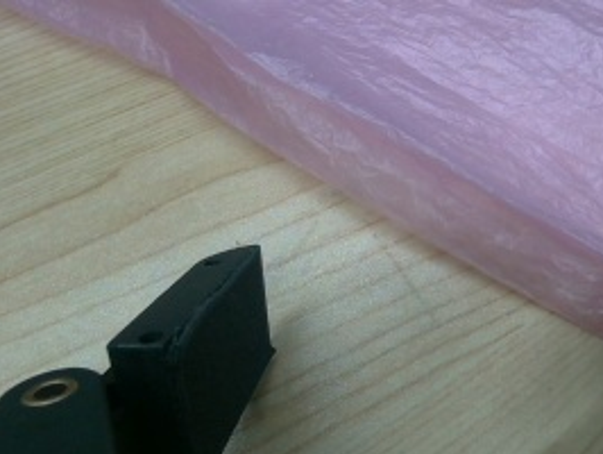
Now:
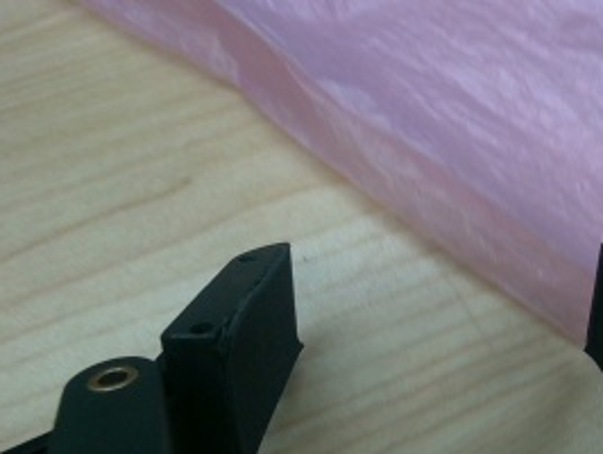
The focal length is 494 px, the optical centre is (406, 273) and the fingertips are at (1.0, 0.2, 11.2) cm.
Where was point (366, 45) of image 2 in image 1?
[301, 24]
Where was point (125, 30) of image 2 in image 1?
[48, 27]
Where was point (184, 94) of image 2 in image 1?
[110, 86]
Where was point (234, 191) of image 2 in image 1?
[164, 180]
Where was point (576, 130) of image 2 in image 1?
[526, 93]
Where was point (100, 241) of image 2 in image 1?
[24, 242]
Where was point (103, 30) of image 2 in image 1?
[24, 28]
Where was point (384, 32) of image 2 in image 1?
[319, 10]
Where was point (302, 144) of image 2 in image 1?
[238, 128]
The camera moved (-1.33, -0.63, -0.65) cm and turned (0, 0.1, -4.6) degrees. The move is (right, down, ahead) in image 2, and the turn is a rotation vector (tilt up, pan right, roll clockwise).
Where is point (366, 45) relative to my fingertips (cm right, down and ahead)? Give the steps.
In image 1: (301, 24)
Lens distortion: small
With the camera's turn undone = (301, 24) rotated by (0, -0.1, 4.6) degrees = (320, 16)
Parallax in x = 320 - 366 = -46 px
Pixels from centre = 320 - 406 = -86 px
Depth = (focal length * move right - pixels from centre * move ahead) / parallax = (494 * (-1.33) - (-86) * (-0.65)) / (-46) = (-657.02 - 55.9) / (-46) = -712.92 / (-46) = 15.5 cm
Right of the camera = (x - centre x) * depth / focal length = (366 - 406) * 15.5 / 494 = -1.3 cm
Down from the camera = (y - centre y) * depth / focal length = (45 - 273) * 15.5 / 494 = -7.2 cm
Offset = (right, down, depth) - fingertips = (-1.3, -7.2, 15.5) - (1.0, 0.2, 11.2) = (-2.3, -7.4, 4.3) cm
Between the fingers? no
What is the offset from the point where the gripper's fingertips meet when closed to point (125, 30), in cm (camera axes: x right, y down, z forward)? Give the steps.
In image 1: (48, 27)
Lens distortion: small
With the camera's turn undone = (48, 27) rotated by (0, -0.1, 4.6) degrees = (68, -1)
Parallax in x = 68 - 125 = -57 px
Pixels from centre = 68 - 406 = -338 px
Depth = (focal length * move right - pixels from centre * move ahead) / parallax = (494 * (-1.33) - (-338) * (-0.65)) / (-57) = (-657.02 - 219.7) / (-57) = -876.72 / (-57) = 15.4 cm
Right of the camera = (x - centre x) * depth / focal length = (125 - 406) * 15.4 / 494 = -8.8 cm
Down from the camera = (y - centre y) * depth / focal length = (30 - 273) * 15.4 / 494 = -7.6 cm
Offset = (right, down, depth) - fingertips = (-8.8, -7.6, 15.4) - (1.0, 0.2, 11.2) = (-9.8, -7.8, 4.2) cm
Between the fingers? no
